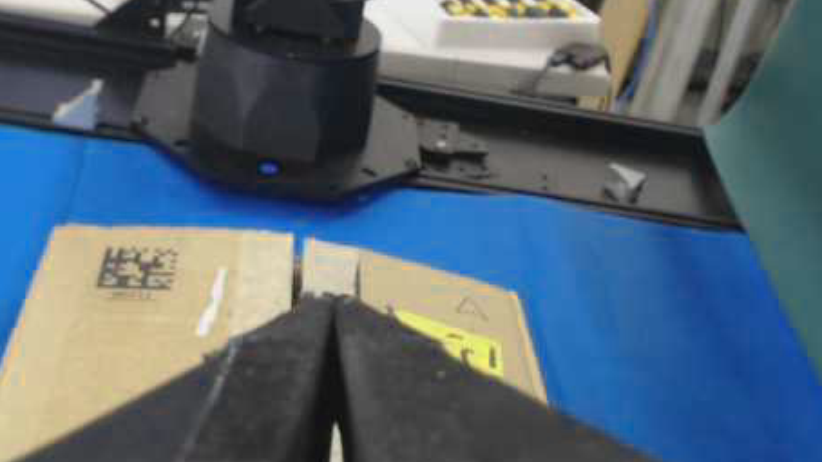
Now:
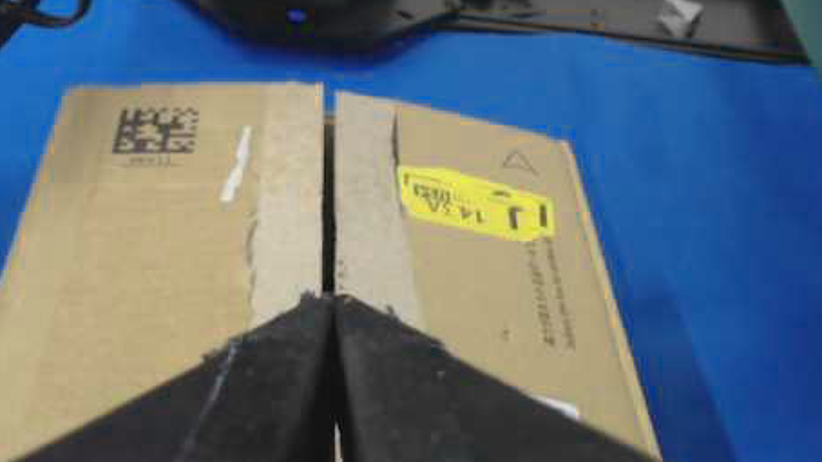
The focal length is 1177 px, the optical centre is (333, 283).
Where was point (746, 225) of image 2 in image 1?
[683, 377]
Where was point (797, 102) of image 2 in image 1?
[731, 265]
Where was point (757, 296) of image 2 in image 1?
[693, 443]
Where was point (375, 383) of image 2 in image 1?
on the gripper
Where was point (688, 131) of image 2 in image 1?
[630, 288]
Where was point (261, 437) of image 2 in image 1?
on the gripper
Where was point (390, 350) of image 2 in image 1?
on the gripper
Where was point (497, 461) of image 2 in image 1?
on the gripper
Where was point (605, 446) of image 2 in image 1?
on the gripper
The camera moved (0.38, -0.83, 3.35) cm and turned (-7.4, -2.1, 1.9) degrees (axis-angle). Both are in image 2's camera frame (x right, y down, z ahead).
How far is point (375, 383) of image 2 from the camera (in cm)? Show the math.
Same point in image 1: it moves with the camera, so can't triangulate
Depth by eye ≈ 12.1 cm
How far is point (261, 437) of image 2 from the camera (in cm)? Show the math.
Same point in image 1: it moves with the camera, so can't triangulate
Depth by eye ≈ 10.2 cm
